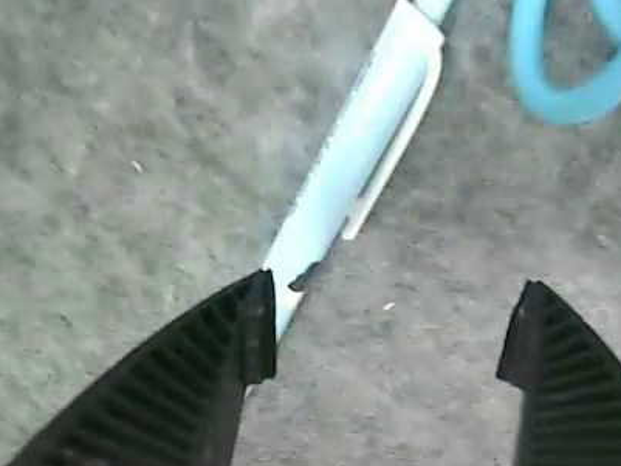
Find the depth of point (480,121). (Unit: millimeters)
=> About 140 mm
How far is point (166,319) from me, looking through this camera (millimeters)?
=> About 167 mm
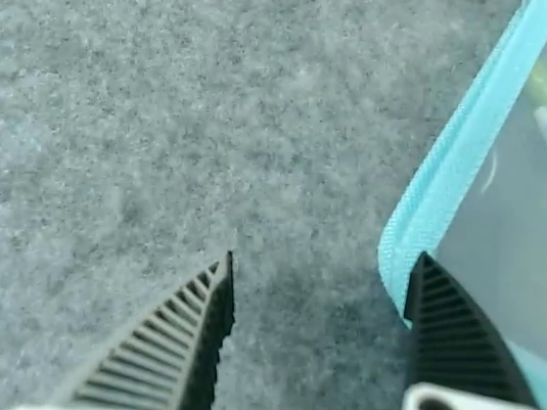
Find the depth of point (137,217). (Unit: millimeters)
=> About 163 mm
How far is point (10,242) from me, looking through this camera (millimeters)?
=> About 160 mm
